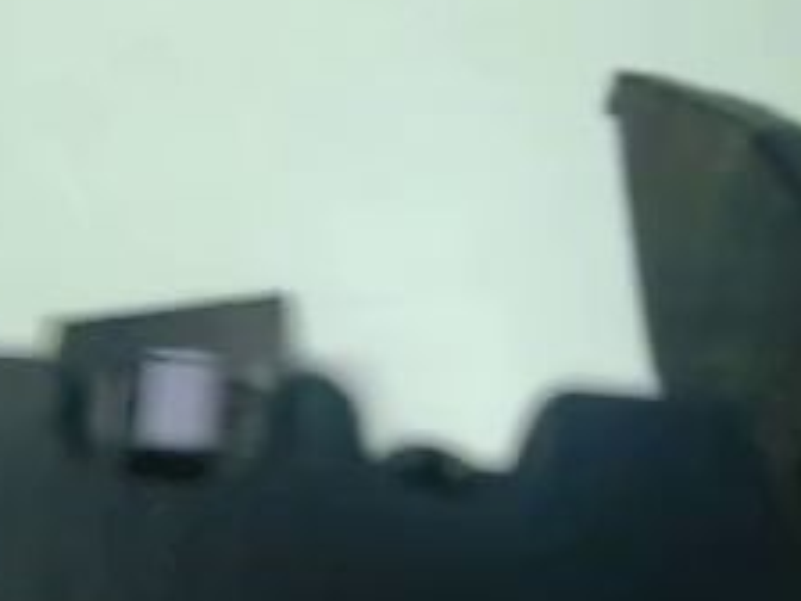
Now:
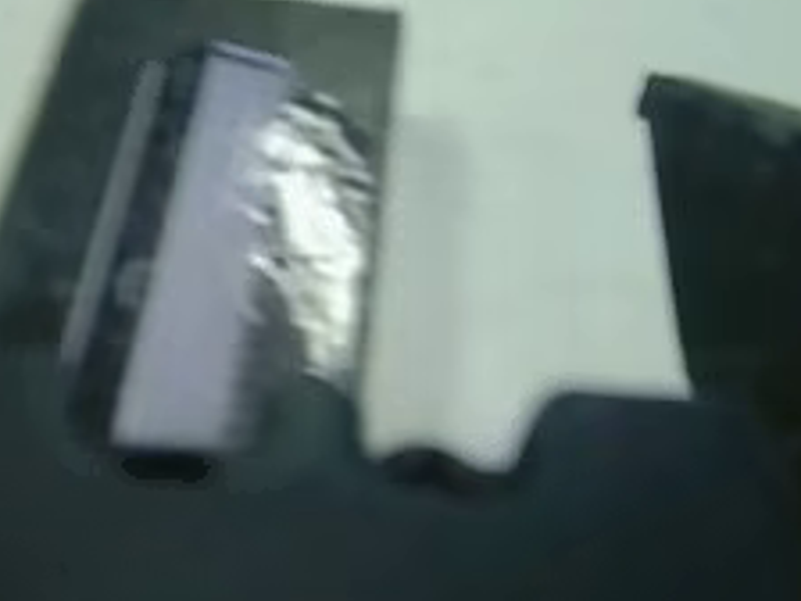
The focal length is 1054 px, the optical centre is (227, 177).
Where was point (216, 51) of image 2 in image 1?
[160, 354]
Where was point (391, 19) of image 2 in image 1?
[282, 295]
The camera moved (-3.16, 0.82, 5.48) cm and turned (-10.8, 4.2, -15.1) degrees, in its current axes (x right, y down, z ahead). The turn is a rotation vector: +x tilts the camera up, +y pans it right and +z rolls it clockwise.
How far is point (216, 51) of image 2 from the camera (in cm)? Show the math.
Match in image 1: (160, 354)
Lens distortion: small
Corrected for the turn = (160, 354) rotated by (10.8, -4.2, 15.1) degrees = (66, 123)
Disparity in x = 66 − 216 = -150 px
Pixels from centre = 66 − 227 = -161 px
Depth = (focal length × move right − pixels from centre × move ahead) ÷ disparity = (1054 × (-3.16) − (-161) × 5.48) ÷ (-150) = (-3330.64 − (-882.28)) ÷ (-150) = -2448.36 ÷ (-150) = 16.3 cm
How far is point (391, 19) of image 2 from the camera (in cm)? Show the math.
Match in image 1: (282, 295)
Lens distortion: small
Corrected for the turn = (282, 295) rotated by (10.8, -4.2, 15.1) degrees = (199, 98)
Disparity in x = 199 − 391 = -192 px
Pixels from centre = 199 − 227 = -28 px
Depth = (focal length × move right − pixels from centre × move ahead) ÷ disparity = (1054 × (-3.16) − (-28) × 5.48) ÷ (-192) = (-3330.64 − (-153.44)) ÷ (-192) = -3177.2 ÷ (-192) = 16.5 cm
